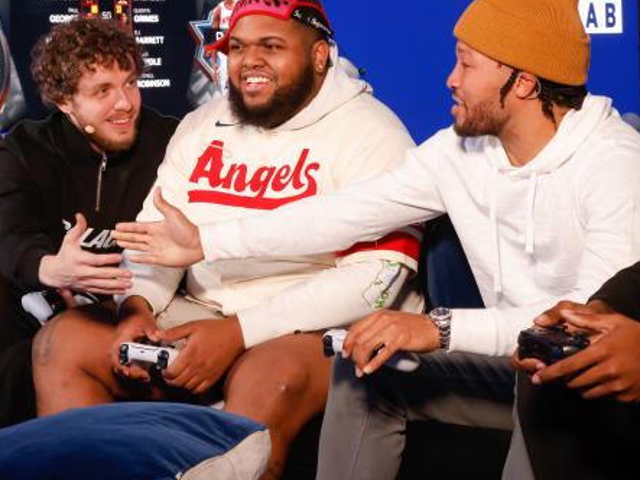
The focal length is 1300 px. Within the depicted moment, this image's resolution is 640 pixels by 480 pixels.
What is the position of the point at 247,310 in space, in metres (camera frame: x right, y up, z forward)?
(-0.15, -0.14, 2.72)

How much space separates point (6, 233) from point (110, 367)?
0.57 metres

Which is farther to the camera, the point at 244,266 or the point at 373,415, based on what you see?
the point at 244,266

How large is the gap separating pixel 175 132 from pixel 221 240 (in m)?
0.56

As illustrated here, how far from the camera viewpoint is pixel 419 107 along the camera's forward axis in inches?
383

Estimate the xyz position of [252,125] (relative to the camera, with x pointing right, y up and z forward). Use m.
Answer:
(-0.16, 0.27, 3.01)

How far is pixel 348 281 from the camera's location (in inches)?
107

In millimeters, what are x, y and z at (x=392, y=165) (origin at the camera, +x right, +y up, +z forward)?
(161, 166, 2883)

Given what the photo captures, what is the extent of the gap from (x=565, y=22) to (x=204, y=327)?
947 mm

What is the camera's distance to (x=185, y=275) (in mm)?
3080

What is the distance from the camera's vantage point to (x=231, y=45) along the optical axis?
119 inches

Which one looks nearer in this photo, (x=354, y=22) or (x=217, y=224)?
(x=217, y=224)

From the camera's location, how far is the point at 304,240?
2727 mm

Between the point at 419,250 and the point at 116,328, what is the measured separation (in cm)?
67

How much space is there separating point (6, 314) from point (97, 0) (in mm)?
4708

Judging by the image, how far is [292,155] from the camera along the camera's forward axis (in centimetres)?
294

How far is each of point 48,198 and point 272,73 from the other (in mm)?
704

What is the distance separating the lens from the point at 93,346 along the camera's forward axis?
2.78 metres

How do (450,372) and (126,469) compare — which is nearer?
(126,469)

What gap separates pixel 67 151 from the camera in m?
3.30

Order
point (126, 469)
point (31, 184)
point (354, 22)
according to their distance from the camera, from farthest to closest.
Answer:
point (354, 22) → point (31, 184) → point (126, 469)

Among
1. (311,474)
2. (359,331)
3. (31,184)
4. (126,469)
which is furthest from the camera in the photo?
(31,184)

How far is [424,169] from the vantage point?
2.63m
